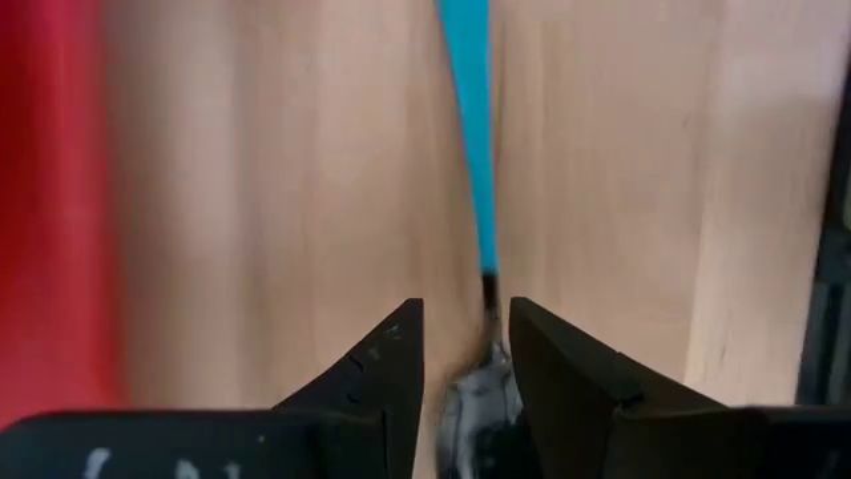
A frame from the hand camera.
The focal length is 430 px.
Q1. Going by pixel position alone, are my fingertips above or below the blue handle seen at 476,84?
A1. below

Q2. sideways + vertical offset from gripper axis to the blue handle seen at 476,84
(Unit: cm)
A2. 0.3 right and 5.6 up

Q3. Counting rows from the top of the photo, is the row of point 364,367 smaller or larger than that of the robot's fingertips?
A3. larger

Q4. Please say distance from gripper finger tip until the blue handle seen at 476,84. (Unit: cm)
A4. 6.4

